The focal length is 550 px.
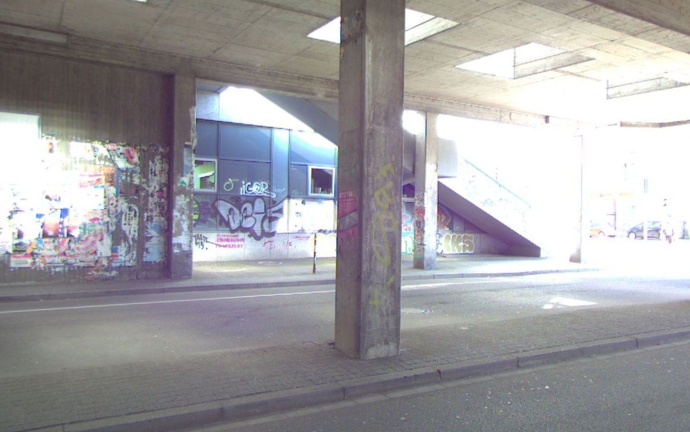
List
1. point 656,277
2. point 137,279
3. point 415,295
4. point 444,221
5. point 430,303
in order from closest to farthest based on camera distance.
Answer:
point 430,303 → point 415,295 → point 137,279 → point 656,277 → point 444,221

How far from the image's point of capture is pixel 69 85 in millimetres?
11478

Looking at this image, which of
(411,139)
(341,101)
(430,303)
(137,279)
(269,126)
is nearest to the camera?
(341,101)

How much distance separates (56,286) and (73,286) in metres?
0.32

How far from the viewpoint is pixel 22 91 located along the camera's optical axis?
36.3 ft

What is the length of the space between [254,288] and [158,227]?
2.88 m

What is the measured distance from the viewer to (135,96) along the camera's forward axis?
12.1 meters

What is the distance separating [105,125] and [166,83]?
162 centimetres

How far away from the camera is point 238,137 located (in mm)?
16838

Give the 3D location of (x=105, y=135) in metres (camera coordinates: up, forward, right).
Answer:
(1.66, 11.81, -5.10)

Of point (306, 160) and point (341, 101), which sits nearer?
point (341, 101)

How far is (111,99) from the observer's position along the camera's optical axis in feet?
39.0

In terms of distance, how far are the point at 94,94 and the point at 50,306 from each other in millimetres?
4848

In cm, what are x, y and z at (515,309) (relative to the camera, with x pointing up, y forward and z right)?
(-141, 850, 267)

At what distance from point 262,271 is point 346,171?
28.6 feet

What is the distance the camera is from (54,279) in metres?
11.3

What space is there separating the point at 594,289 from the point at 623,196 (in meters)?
47.4

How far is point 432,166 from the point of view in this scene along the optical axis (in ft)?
52.4

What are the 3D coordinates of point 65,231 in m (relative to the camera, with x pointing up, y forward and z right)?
(-0.30, 11.48, -5.78)

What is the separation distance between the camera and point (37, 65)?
11182mm

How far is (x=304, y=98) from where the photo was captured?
14.6 metres

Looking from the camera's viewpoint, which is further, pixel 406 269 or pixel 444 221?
pixel 444 221

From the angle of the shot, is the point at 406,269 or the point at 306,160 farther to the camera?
the point at 306,160
